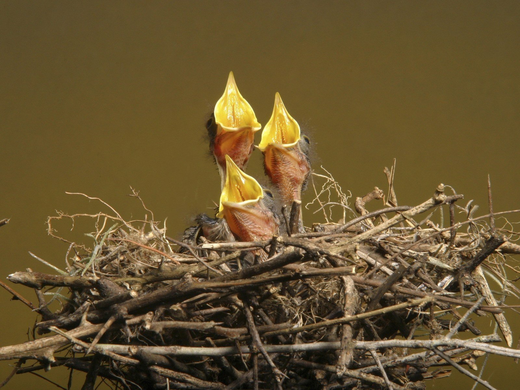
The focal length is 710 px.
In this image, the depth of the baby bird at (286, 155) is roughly 28 centimetres.
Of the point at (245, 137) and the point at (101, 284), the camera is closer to the point at (101, 284).
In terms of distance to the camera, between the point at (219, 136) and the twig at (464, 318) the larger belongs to the point at (219, 136).
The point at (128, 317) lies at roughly 20 centimetres from the camera.
